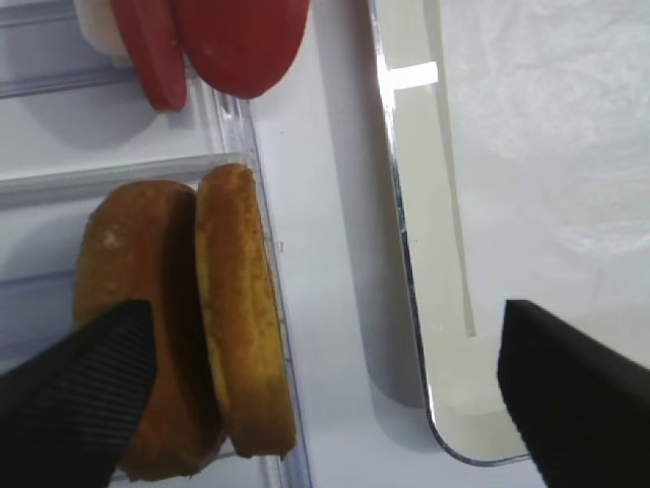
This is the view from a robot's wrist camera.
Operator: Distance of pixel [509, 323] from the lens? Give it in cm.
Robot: 11.5 cm.
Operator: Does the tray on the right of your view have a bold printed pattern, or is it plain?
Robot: It's plain
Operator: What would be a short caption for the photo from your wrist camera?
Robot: Toy-like food in clear bins beside a tray
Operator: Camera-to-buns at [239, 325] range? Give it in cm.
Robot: 11.9 cm.
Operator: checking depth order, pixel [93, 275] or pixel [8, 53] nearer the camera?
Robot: Pixel [93, 275].
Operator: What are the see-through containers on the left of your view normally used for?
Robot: Storing and sorting items
